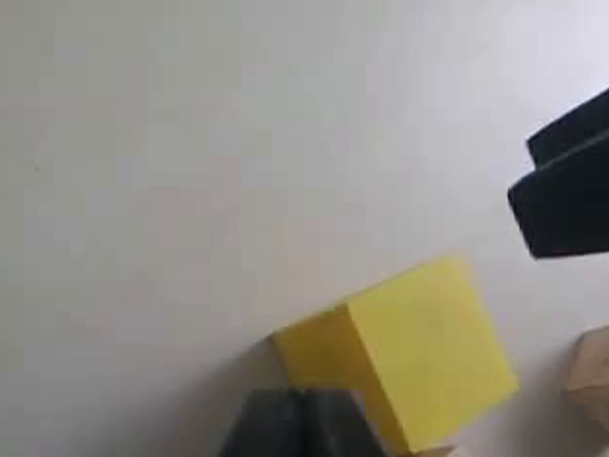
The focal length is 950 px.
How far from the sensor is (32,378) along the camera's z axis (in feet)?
1.132

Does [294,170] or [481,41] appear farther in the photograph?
[481,41]

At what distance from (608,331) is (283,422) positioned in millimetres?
402

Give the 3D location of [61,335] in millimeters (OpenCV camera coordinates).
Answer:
(-90, 39, 354)

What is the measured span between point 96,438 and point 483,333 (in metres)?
0.152

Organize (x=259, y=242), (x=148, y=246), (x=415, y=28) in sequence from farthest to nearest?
(x=415, y=28) > (x=259, y=242) > (x=148, y=246)

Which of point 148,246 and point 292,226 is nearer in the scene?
point 148,246

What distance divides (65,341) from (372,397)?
11.5 centimetres

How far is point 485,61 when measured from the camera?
51.1 cm

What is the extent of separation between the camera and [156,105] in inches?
15.81

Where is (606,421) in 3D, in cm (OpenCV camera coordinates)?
(14.6, 9.3, 47.0)

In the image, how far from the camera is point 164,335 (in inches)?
14.76

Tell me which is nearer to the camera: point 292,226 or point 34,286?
point 34,286

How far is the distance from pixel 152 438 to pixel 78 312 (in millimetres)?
55

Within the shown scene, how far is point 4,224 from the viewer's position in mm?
356

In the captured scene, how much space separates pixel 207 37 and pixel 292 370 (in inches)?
5.96

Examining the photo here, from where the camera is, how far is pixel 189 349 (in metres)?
0.379

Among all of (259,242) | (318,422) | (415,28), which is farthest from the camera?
(415,28)

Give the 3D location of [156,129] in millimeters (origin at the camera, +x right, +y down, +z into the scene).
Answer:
(-62, -42, 399)

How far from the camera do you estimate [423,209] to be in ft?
1.510

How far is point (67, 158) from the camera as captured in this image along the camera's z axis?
375 mm

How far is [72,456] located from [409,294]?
13.6cm

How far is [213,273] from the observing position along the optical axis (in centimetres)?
39.3
